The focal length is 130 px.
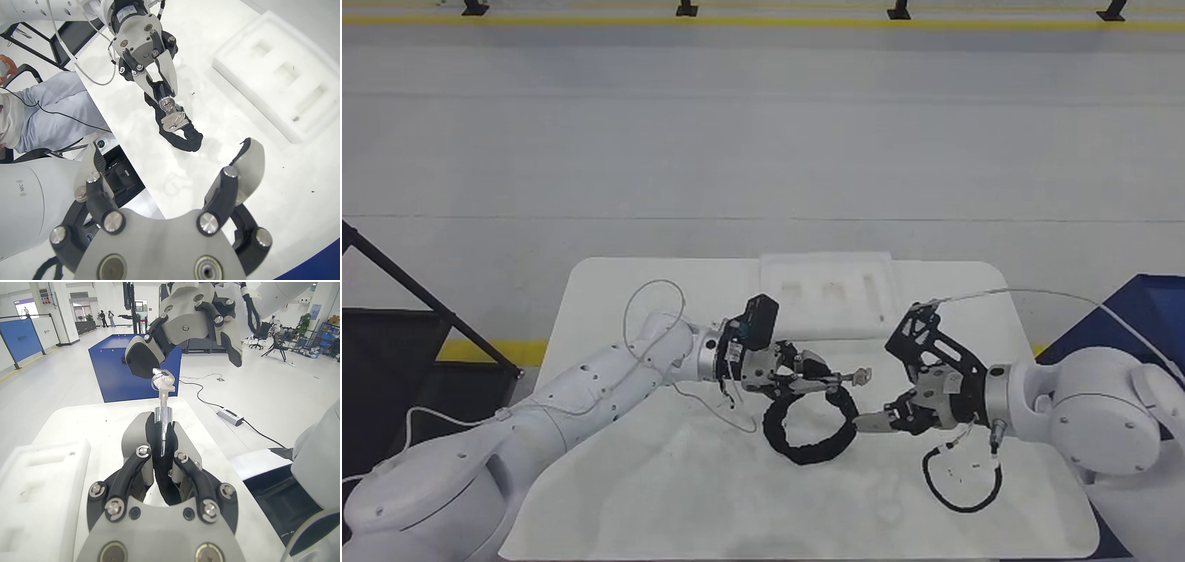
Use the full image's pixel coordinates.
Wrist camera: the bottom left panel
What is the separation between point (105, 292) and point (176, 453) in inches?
311.68

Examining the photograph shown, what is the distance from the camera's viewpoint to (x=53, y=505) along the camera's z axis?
0.23 meters

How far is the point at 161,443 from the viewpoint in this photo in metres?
0.11

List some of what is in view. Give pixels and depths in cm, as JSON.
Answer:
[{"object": "silver key", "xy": [163, 384], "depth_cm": 13.9}]

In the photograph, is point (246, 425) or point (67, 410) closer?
point (67, 410)

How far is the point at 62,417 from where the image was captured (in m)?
0.50

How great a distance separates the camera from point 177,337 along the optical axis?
6.75 inches

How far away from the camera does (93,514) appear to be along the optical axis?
6.0cm

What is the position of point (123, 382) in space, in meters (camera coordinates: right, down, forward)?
(-0.189, -0.203, 0.618)

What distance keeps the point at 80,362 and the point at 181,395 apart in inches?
110.18

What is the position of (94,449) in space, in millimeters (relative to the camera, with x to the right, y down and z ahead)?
(-207, 78, 384)

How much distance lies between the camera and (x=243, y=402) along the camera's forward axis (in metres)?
1.82

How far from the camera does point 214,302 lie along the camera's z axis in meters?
0.14

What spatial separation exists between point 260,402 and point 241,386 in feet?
1.72

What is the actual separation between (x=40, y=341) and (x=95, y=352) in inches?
208.40

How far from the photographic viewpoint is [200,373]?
2.66m

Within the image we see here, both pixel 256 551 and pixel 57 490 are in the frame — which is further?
pixel 57 490

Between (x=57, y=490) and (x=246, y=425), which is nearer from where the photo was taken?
(x=57, y=490)
